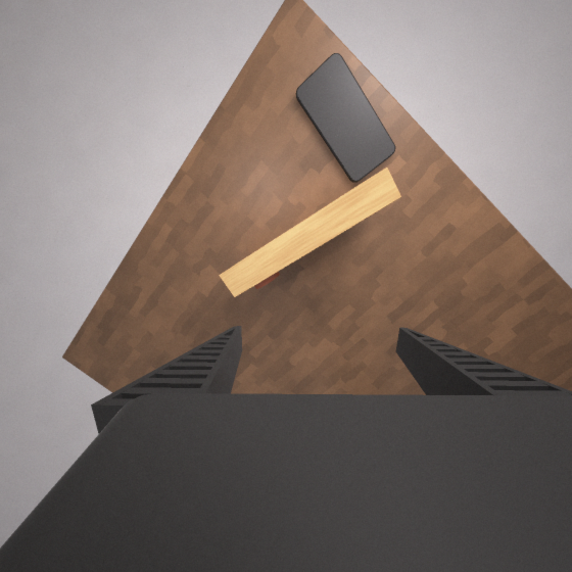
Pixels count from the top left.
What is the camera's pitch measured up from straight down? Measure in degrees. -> 18 degrees.
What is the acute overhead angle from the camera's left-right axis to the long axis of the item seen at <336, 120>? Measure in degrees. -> 52 degrees.
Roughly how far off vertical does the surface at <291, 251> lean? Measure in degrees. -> 90 degrees.
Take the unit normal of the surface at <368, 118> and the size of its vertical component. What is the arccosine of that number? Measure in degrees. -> 0 degrees.
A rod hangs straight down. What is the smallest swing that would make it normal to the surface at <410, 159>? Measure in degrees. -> 0 degrees.
